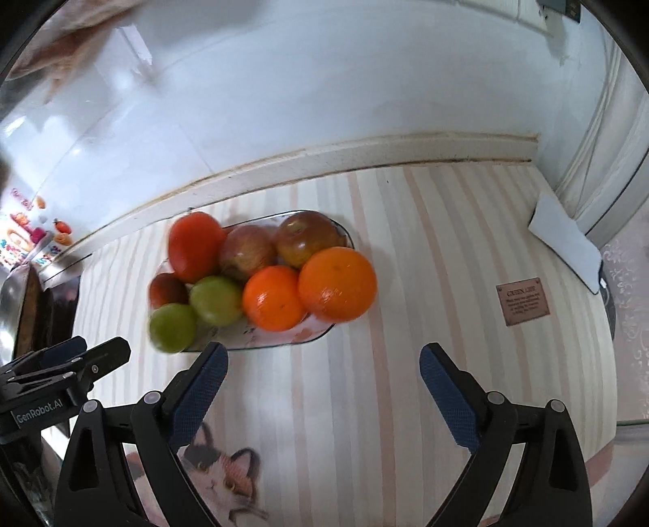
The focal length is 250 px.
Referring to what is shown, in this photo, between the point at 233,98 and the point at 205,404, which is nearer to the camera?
the point at 205,404

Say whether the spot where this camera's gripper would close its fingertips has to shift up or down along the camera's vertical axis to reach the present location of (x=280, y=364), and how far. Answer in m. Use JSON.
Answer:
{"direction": "down", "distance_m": 0.057}

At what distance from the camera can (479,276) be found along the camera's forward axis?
0.806 ft

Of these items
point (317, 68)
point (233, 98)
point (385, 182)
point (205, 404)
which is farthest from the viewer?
point (385, 182)

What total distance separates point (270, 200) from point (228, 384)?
0.254 meters

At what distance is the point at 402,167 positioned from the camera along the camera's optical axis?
332 millimetres

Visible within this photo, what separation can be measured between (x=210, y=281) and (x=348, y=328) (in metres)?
0.151

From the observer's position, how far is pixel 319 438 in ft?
0.690

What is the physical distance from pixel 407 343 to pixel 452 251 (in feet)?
0.399

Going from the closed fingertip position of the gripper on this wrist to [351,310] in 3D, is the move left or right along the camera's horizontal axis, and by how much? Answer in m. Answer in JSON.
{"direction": "right", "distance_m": 0.022}

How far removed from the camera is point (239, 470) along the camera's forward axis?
203mm

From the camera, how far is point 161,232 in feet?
1.244

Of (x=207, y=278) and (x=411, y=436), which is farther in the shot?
(x=207, y=278)

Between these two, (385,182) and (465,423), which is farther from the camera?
(385,182)

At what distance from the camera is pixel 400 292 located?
0.258m

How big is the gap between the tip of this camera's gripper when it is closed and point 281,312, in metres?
0.098

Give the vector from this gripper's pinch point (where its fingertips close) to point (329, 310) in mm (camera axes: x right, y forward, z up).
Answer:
(5, 70, 8)

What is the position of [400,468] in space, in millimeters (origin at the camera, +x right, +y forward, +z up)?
(76, 181, -187)

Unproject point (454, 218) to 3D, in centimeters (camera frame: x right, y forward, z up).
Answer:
(16.9, 28.2, 7.3)

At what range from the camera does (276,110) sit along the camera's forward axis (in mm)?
258

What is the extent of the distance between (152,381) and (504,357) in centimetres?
43.4

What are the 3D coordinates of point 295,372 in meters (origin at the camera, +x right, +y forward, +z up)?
(-0.027, 0.243, -0.100)

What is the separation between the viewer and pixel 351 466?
191mm

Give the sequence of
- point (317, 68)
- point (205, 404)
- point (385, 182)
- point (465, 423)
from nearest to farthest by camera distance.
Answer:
1. point (465, 423)
2. point (205, 404)
3. point (317, 68)
4. point (385, 182)

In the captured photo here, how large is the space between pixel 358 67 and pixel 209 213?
305 millimetres

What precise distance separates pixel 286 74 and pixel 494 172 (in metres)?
0.330

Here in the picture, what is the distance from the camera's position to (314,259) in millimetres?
207
